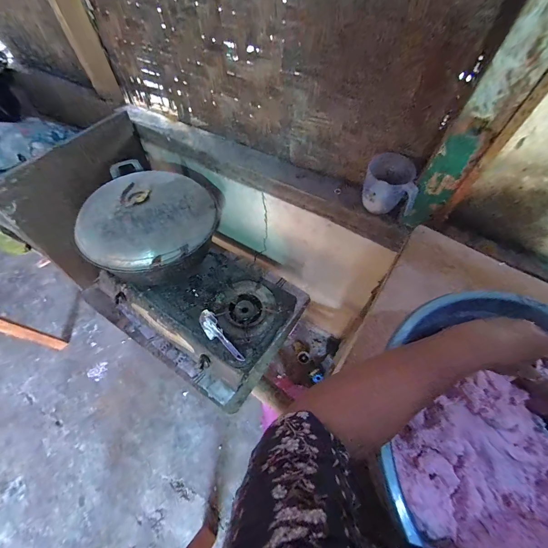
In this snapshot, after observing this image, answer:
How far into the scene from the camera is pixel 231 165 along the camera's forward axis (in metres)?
1.016

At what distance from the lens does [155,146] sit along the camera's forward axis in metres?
1.175

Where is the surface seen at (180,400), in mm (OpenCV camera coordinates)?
(-452, 610, 1344)

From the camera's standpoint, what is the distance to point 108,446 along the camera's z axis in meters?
1.245

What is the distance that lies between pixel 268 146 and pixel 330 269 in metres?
0.517

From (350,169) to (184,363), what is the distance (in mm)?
871

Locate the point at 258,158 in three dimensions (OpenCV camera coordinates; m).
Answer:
(-0.055, -0.414, 1.002)

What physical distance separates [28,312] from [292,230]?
1.626 metres

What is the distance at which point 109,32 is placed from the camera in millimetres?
1019

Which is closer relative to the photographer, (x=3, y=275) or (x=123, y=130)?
(x=123, y=130)

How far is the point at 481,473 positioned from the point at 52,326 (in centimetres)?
191.5

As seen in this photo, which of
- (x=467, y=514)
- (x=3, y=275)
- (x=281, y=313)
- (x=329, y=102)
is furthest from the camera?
(x=3, y=275)

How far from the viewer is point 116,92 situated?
1.187m

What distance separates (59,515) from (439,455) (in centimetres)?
149.9

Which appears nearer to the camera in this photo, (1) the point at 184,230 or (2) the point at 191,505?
(1) the point at 184,230

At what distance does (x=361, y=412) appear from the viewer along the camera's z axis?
1.682ft

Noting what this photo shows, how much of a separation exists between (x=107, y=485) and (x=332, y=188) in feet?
4.926

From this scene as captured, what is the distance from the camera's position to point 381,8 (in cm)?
59.0

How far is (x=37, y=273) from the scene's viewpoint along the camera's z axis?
5.766 ft

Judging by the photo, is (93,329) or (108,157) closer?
(108,157)

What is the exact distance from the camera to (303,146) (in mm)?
933

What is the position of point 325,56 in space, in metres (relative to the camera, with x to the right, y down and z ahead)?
(0.132, -0.556, 0.714)

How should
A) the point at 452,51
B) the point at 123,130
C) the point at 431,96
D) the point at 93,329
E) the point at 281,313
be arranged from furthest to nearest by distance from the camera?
1. the point at 93,329
2. the point at 123,130
3. the point at 281,313
4. the point at 431,96
5. the point at 452,51
